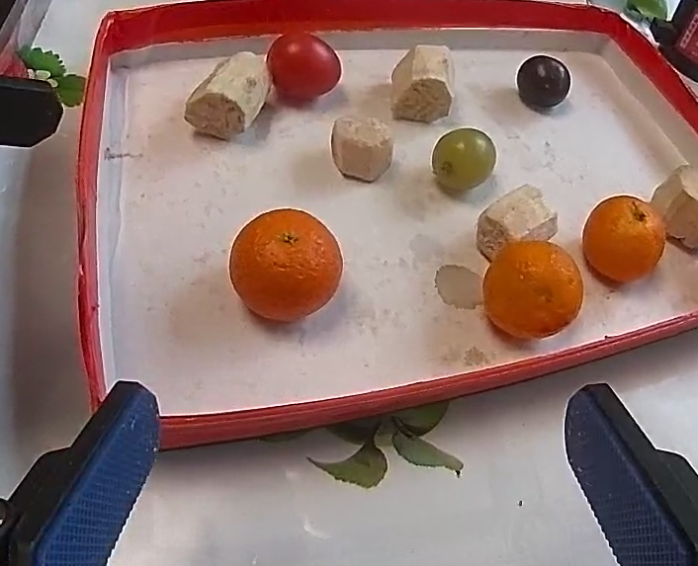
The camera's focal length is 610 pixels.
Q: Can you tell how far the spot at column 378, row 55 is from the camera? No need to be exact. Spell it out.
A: Thirty-one centimetres.
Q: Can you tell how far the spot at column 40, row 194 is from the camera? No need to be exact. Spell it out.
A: Twenty-two centimetres.
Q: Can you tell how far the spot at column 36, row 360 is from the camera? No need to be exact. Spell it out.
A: Eighteen centimetres.
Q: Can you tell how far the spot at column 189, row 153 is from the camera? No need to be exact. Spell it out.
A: Twenty-four centimetres.
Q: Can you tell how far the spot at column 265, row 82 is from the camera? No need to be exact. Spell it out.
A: Twenty-five centimetres.
